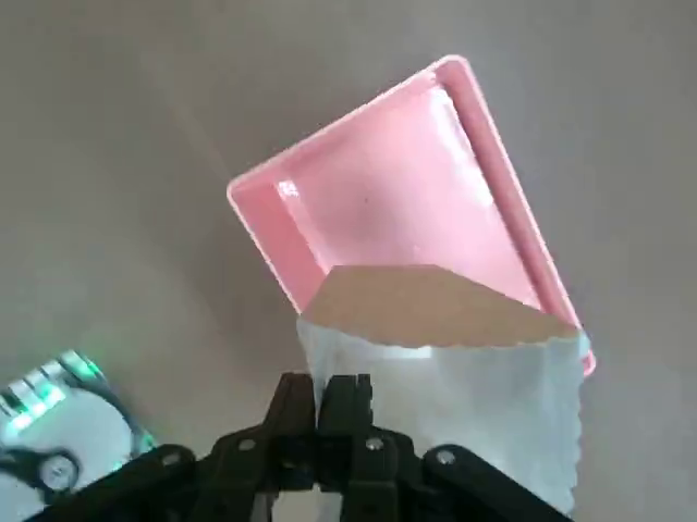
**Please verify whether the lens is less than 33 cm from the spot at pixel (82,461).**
No

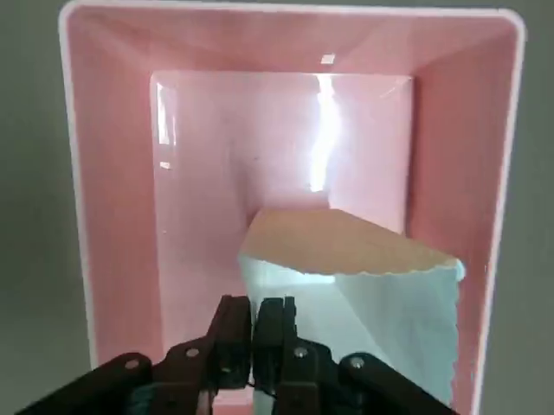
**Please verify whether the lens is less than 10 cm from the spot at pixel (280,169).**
No

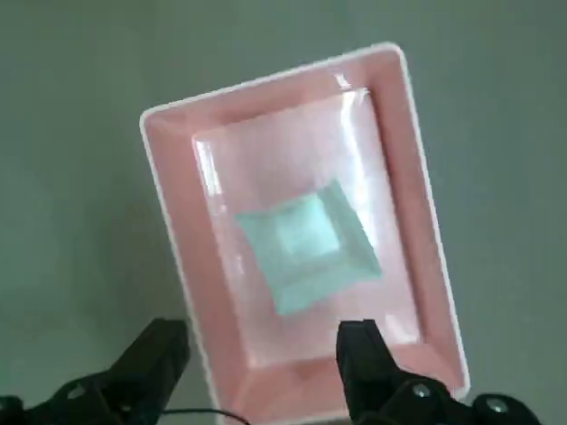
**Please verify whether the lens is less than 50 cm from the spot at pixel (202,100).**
Yes

